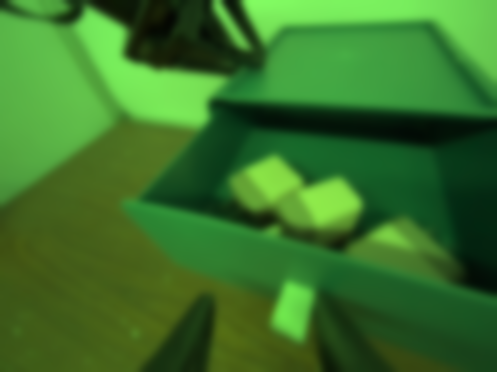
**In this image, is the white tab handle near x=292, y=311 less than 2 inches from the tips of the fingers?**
Yes

